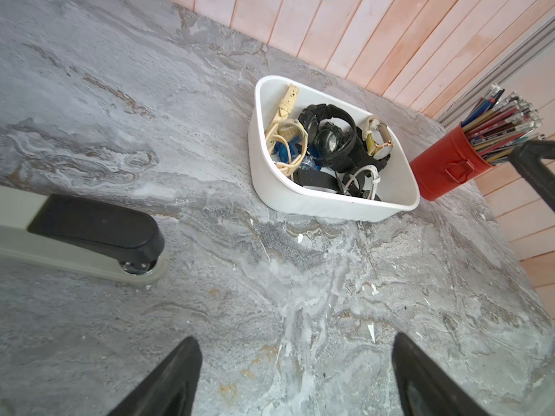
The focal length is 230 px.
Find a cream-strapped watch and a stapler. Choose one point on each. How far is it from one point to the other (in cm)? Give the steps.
Cream-strapped watch: pixel (379, 150), depth ≈ 33.0 cm
Stapler: pixel (83, 236), depth ≈ 13.8 cm
Gap across the image ≈ 26.1 cm
Depth gap = 33.0 - 13.8 = 19.2 cm
Distance = √(gap across the image² + depth gap²) = √(26.1² + 19.2²) = 32.4 cm
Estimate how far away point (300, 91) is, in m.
0.31
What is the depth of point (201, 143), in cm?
27.1
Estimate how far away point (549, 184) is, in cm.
17.0
